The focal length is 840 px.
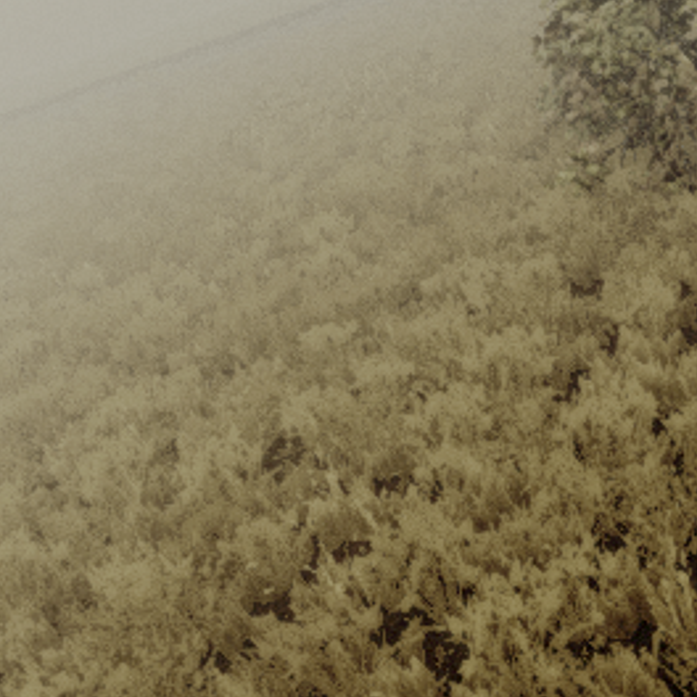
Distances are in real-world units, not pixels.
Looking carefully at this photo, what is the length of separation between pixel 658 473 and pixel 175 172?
11.9 metres

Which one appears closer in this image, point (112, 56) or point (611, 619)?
point (611, 619)

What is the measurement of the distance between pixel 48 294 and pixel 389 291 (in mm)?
5375

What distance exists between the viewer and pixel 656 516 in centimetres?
474

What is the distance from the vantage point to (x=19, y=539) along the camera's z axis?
637 centimetres

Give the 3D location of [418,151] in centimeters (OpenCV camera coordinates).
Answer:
(108, -310, 1275)

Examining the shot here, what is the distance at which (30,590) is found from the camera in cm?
580

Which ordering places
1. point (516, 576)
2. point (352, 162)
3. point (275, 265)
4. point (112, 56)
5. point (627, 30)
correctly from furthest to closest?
point (112, 56)
point (352, 162)
point (275, 265)
point (627, 30)
point (516, 576)

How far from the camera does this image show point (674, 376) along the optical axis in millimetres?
5860

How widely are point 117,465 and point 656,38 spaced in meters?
6.40

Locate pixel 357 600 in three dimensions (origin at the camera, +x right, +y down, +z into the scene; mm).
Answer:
(51, 1325, 5170)

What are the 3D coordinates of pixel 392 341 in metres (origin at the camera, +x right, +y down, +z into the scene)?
(0.38, -0.13, 7.56)

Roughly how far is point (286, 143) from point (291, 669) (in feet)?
39.0

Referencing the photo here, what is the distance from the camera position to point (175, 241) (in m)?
11.2

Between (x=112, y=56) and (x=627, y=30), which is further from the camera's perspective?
(x=112, y=56)

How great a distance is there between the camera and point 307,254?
9810 mm

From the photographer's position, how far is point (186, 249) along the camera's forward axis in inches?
449

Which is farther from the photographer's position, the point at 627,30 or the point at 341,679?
the point at 627,30

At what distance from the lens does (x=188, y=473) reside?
19.9 ft

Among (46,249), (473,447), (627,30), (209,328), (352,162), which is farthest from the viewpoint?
(46,249)

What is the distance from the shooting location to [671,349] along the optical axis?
20.6 ft

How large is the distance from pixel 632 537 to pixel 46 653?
3.58 meters
